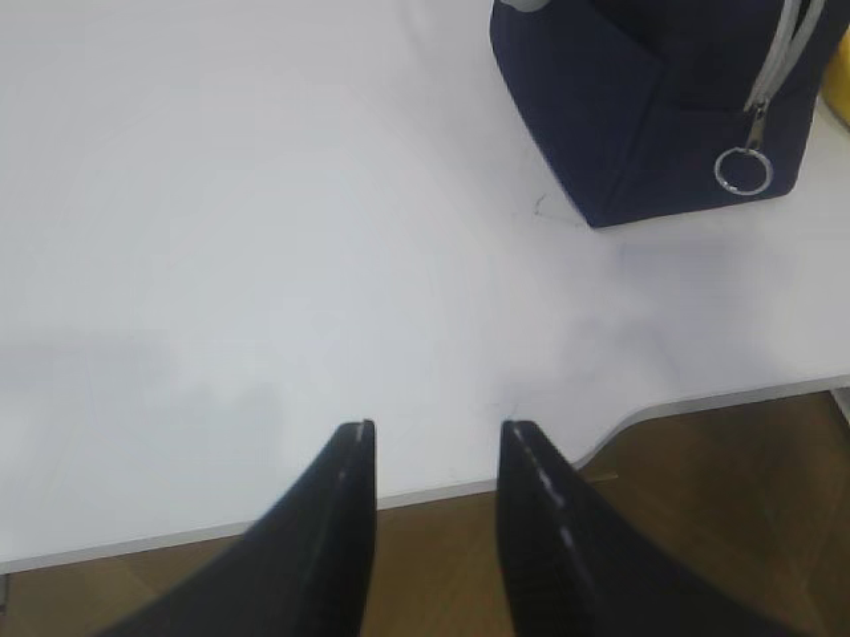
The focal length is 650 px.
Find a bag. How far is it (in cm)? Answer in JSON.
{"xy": [662, 106], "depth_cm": 33.0}
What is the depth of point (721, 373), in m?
0.361
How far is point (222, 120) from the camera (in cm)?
50.7
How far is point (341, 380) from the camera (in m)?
0.372
